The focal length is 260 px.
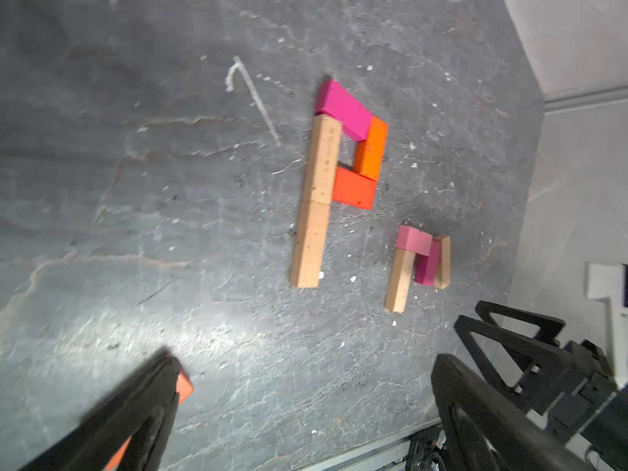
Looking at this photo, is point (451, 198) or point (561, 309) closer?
point (451, 198)

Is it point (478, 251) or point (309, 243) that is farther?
point (478, 251)

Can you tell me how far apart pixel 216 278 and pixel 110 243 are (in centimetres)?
7.3

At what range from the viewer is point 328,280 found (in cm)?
28.3

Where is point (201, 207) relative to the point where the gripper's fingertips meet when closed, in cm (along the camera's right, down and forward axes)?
(-8.1, -6.7, 9.6)

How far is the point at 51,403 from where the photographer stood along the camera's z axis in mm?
156

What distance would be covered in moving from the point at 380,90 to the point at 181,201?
0.24 metres

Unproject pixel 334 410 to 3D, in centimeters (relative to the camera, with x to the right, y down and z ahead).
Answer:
(2.4, 19.0, 31.4)

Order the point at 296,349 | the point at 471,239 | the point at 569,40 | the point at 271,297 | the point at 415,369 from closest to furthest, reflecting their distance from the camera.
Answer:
1. the point at 271,297
2. the point at 296,349
3. the point at 415,369
4. the point at 471,239
5. the point at 569,40

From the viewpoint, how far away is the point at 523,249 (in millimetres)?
709

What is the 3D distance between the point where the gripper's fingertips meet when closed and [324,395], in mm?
236

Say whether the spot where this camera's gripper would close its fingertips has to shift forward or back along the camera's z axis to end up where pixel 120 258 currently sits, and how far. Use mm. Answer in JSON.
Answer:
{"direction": "forward", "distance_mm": 70}

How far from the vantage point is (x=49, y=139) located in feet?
0.46

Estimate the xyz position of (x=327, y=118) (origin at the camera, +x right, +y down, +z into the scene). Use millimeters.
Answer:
(12, -100, 236)

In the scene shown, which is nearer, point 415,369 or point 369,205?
point 369,205

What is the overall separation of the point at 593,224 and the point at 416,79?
615 mm

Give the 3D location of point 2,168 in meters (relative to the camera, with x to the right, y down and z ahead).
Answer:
(-0.161, -0.032, 0.130)

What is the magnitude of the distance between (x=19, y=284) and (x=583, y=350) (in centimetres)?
40.2

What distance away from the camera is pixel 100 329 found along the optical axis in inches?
6.52

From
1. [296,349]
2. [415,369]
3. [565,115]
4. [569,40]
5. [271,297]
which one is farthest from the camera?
[565,115]

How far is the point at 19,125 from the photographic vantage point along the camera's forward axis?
0.13 meters

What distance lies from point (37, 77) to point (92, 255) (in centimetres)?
9.4

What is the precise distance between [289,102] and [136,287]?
0.18m

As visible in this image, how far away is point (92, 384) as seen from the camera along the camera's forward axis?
0.17 metres

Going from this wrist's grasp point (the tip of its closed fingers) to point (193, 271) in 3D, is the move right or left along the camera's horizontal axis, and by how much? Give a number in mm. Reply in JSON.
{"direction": "left", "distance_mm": 88}

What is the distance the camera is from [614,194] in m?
0.61

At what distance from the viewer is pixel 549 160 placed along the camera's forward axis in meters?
0.70
